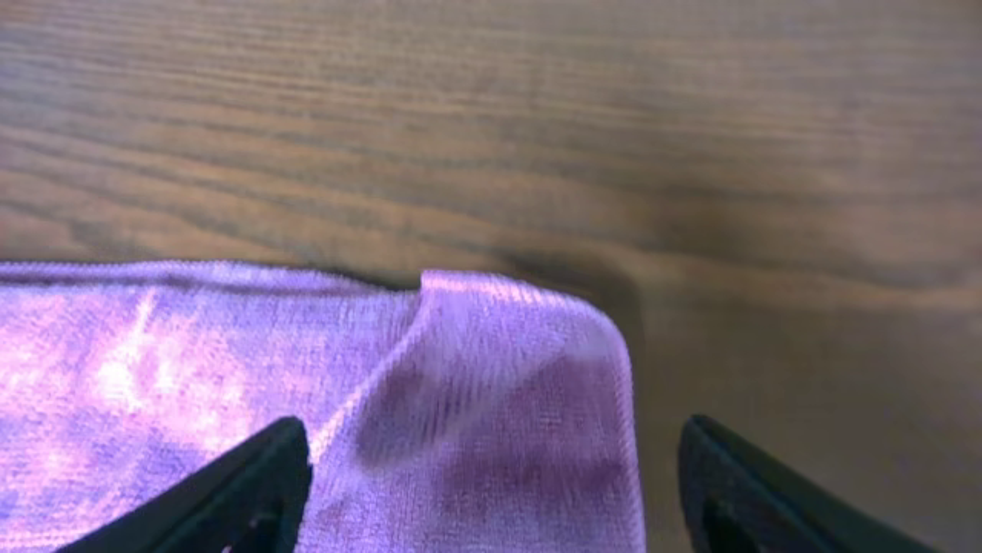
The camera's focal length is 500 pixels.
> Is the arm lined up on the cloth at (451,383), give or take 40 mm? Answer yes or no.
yes
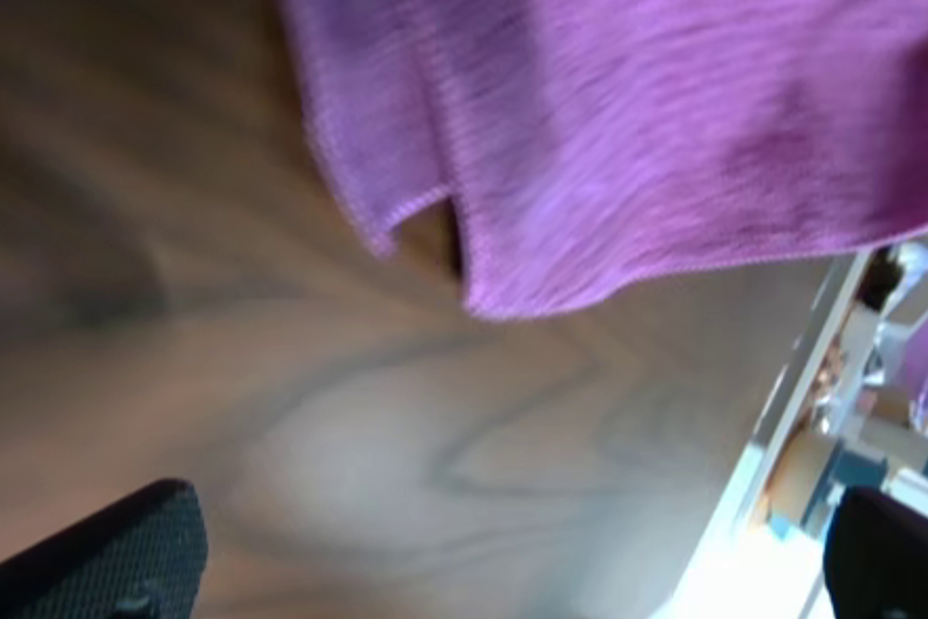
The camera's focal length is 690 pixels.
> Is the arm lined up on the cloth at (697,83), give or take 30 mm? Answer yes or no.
no
